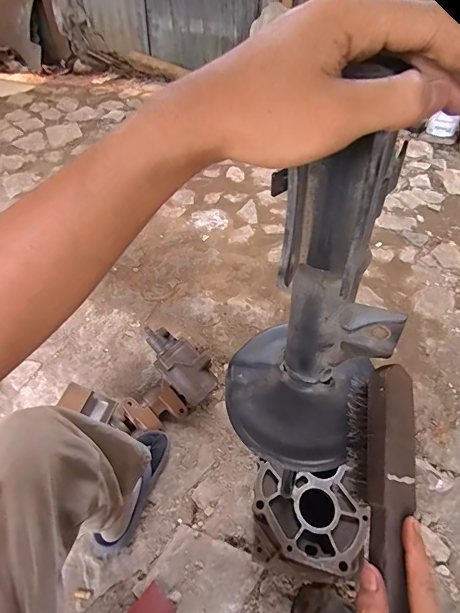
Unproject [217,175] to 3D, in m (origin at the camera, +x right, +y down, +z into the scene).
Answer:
(-0.059, -0.639, 1.799)

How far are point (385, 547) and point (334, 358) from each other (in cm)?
15.2

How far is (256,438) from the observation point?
0.368 meters

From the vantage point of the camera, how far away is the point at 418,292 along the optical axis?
1284mm

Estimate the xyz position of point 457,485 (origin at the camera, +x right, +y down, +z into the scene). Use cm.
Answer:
(52.7, 41.6, 85.6)

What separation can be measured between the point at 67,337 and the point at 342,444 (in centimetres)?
98.5

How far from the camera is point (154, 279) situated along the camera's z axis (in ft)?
4.321

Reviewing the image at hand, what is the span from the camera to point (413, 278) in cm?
133.1

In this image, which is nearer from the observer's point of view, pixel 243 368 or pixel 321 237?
pixel 321 237

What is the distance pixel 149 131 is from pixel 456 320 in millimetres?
1297

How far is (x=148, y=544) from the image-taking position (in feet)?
2.516

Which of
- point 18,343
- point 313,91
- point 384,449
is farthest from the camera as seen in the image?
point 384,449

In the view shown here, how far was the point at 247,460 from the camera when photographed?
0.890m

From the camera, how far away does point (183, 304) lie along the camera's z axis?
1.244m

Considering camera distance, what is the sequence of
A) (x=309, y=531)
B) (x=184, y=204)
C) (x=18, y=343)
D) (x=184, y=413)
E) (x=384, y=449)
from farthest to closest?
(x=184, y=204) → (x=184, y=413) → (x=309, y=531) → (x=384, y=449) → (x=18, y=343)

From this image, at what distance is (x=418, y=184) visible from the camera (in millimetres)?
1743

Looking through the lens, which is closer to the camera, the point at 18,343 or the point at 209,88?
the point at 209,88

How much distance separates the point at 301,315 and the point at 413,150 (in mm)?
2067

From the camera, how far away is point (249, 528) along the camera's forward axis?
2.623 feet

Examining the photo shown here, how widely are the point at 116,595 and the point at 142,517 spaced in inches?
5.44

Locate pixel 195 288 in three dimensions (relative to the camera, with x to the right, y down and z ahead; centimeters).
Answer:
(-12.3, -6.2, 129.6)

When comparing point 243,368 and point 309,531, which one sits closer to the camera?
point 243,368

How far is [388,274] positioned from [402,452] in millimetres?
1155
